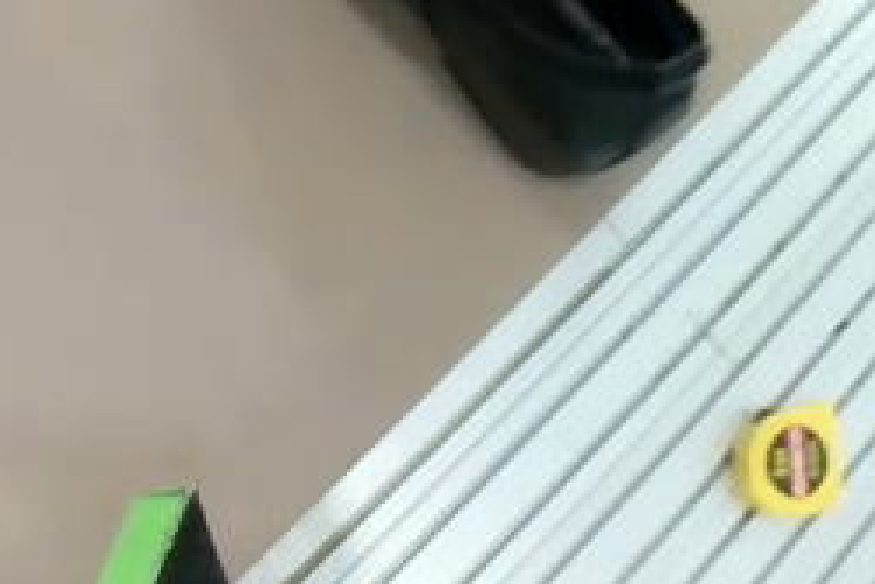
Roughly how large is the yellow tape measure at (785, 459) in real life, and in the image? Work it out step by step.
Real span ≈ 6.0 cm
Edges: (785, 407), (785, 519)
Span in pixels = 519 − 407 = 112 px
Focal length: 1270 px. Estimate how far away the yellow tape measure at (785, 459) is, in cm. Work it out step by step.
Distance = focal length × real span / span in pixels = 1270 × 6.0 / 112 = 68.0 cm
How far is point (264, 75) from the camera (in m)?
0.487
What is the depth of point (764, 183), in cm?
71.4
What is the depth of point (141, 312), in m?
0.450
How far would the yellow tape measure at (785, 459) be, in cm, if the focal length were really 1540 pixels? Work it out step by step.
Distance = focal length × real span / span in pixels = 1540 × 6.0 / 112 = 82.5 cm
